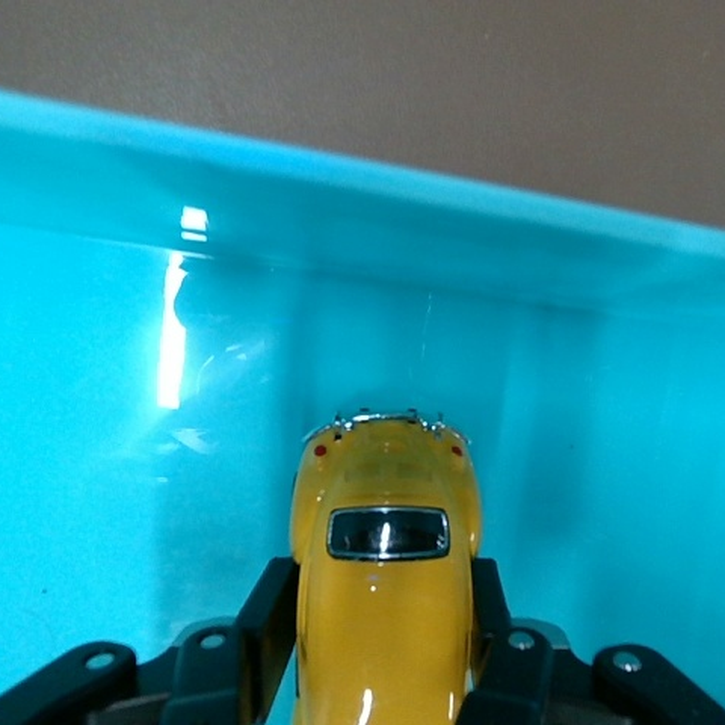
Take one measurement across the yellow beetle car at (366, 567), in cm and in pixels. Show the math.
Real size ≈ 3.9 cm
Edges: (301, 567), (470, 567)
Size in pixels = 470 − 301 = 169 px
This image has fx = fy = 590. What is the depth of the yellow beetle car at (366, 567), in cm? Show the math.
Depth = focal length × real size / size in pixels = 590 × 3.9 / 169 = 13.6 cm
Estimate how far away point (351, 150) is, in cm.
17.3
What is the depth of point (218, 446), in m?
0.174
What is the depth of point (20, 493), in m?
0.167
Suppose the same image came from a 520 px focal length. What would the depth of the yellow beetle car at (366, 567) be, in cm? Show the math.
Depth = focal length × real size / size in pixels = 520 × 3.9 / 169 = 12.0 cm
